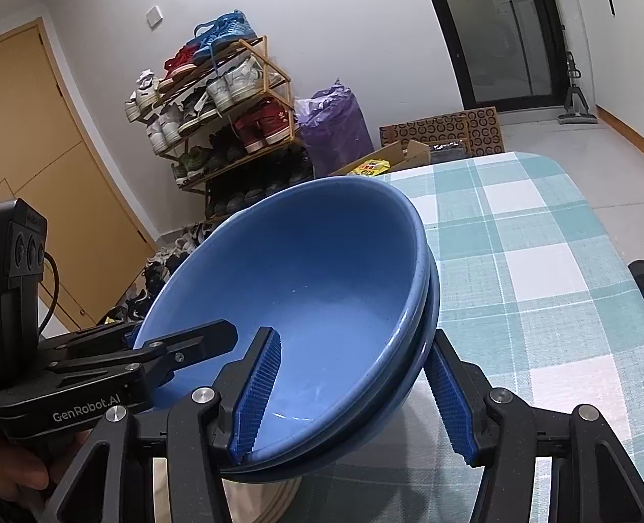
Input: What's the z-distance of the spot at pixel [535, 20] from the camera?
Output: I'd estimate 1049 millimeters.
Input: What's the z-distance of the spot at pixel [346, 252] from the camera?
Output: I'd estimate 190 millimeters.
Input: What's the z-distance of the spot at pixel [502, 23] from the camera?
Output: I'd estimate 1153 millimeters.
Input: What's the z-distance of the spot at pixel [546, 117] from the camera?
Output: I'd estimate 1394 millimeters.
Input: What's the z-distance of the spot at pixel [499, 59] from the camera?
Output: I'd estimate 1312 millimeters.
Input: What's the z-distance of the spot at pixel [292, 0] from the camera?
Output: I'd estimate 909 millimeters.
